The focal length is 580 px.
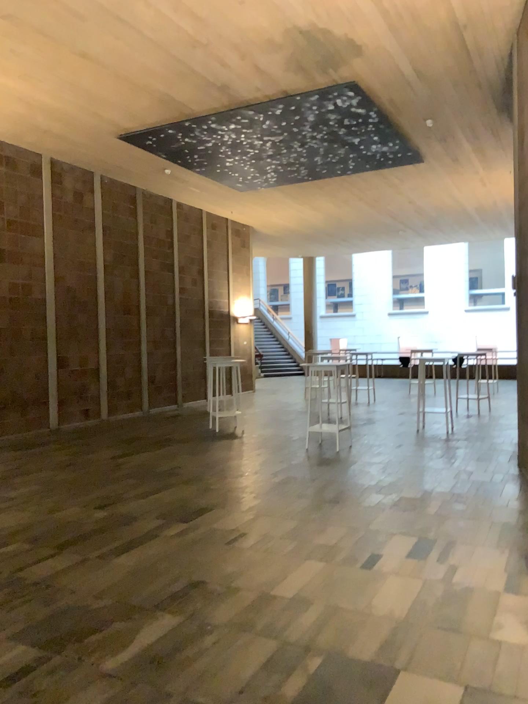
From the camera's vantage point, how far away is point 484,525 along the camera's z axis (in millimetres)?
4566

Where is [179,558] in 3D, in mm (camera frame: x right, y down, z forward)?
(-603, 1455, 4086)

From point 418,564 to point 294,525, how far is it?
1122 millimetres

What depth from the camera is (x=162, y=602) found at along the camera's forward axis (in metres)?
3.41

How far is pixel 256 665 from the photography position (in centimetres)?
273

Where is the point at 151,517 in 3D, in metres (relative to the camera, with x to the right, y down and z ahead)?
(-0.96, 1.41, 4.94)

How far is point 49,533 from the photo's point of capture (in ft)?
14.9

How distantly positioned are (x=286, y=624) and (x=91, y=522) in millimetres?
2270

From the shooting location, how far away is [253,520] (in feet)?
15.9

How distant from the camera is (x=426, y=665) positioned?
2.71 metres

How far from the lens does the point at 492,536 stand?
14.3 feet

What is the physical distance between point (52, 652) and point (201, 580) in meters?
1.04

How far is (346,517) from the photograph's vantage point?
4.86 m

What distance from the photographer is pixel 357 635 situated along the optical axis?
2996 mm

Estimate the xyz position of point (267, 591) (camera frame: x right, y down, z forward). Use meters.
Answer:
(0.01, 1.46, 3.54)
